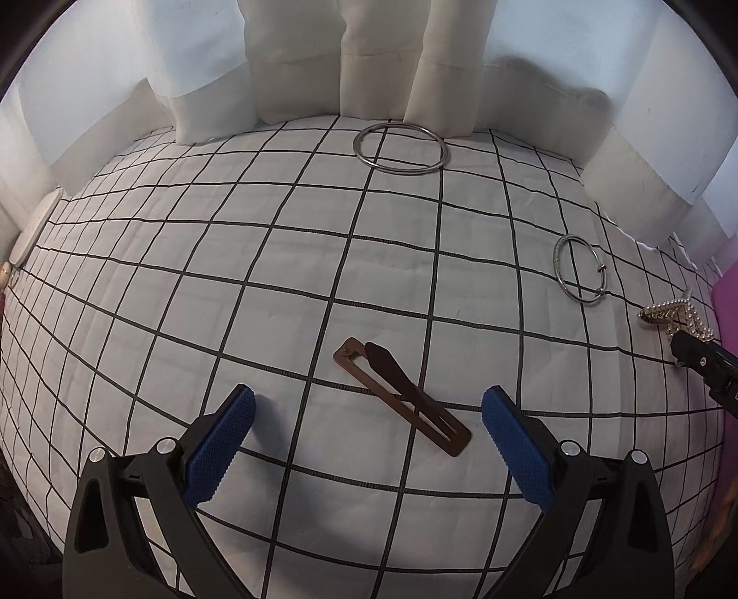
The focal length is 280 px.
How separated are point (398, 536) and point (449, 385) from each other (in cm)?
7.0

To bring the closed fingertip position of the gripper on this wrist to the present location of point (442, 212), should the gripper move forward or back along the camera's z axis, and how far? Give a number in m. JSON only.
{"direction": "forward", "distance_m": 0.029}

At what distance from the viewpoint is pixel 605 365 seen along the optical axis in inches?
4.56

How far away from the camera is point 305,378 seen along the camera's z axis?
0.386 feet

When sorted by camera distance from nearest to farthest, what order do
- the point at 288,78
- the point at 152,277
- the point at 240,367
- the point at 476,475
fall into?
the point at 476,475, the point at 240,367, the point at 152,277, the point at 288,78

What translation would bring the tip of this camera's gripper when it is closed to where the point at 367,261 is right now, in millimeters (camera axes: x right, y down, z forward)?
(0, -58, 13)

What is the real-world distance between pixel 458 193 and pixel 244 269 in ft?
0.457

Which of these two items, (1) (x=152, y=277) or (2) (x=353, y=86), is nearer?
(1) (x=152, y=277)

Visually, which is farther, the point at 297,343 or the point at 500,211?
the point at 500,211

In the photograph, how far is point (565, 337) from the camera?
12.4cm

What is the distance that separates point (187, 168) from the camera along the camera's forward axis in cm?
18.9

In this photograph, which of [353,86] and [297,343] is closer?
[297,343]

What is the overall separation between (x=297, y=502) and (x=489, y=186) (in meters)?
0.215

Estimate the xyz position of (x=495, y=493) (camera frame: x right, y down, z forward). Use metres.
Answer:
(0.055, 0.081, 0.094)

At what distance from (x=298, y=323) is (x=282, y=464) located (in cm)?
6.4

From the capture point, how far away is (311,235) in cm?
15.1

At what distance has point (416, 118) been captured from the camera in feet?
0.631

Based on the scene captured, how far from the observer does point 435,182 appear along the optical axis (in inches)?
6.76

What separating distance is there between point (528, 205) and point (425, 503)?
7.45 inches

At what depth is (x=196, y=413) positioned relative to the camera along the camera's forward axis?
10.9cm

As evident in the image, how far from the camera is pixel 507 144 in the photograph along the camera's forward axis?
20.3 cm

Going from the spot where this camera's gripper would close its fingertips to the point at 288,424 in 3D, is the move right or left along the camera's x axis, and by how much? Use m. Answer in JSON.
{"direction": "left", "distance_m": 0.033}

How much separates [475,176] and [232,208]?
0.553 ft

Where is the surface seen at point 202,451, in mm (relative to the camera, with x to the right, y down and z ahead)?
(-48, 42, 65)

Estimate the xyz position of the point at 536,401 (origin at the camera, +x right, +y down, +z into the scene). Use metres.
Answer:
(0.079, 0.044, 0.111)

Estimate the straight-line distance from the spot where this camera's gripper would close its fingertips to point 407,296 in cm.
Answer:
4.4

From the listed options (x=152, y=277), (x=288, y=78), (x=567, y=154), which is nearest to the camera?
(x=152, y=277)
